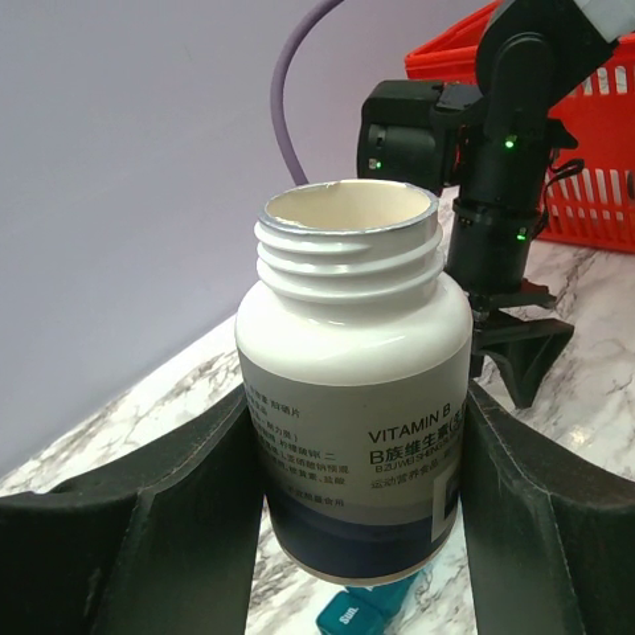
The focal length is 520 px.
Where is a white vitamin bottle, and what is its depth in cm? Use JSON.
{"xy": [359, 359], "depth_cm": 9.0}
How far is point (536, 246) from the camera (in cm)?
64.2
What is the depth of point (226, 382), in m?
0.632
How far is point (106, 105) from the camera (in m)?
0.587
